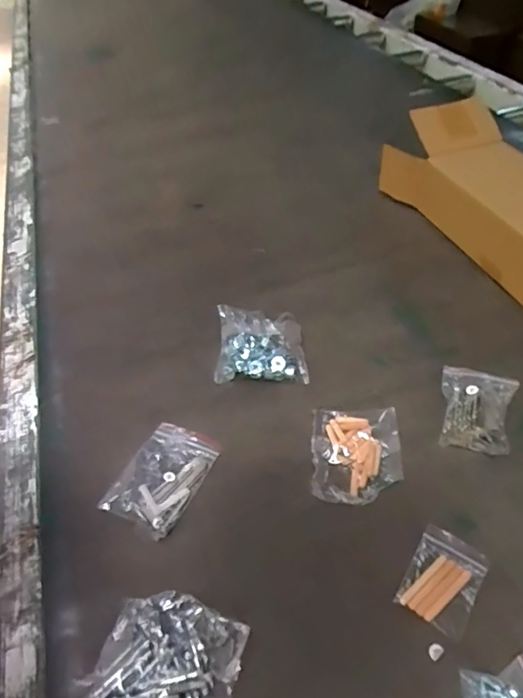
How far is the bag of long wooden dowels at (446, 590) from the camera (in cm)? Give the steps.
Opposite edges: (462, 540), (426, 621)
Physical size ~ 6.6 cm
Apparent size = sqrt((462 - 426)**2 + (621 - 540)**2) = 89 px
Focal length ~ 490 px
Depth = focal length * physical size / apparent size = 490 * 6.6 / 89 = 36.3 cm
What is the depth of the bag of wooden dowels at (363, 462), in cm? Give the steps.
Opposite edges: (355, 411), (355, 505)
Physical size ~ 8.3 cm
Apparent size = 505 - 411 = 94 px
Depth = focal length * physical size / apparent size = 490 * 8.3 / 94 = 43.3 cm
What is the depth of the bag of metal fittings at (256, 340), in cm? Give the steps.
Opposite edges: (213, 375), (309, 375)
Physical size ~ 10.2 cm
Apparent size = 309 - 213 = 96 px
Depth = focal length * physical size / apparent size = 490 * 10.2 / 96 = 52.1 cm
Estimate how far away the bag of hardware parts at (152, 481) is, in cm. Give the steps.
Opposite edges: (191, 431), (132, 521)
Physical size ~ 9.5 cm
Apparent size = sqrt((191 - 132)**2 + (521 - 431)**2) = 108 px
Depth = focal length * physical size / apparent size = 490 * 9.5 / 108 = 43.1 cm
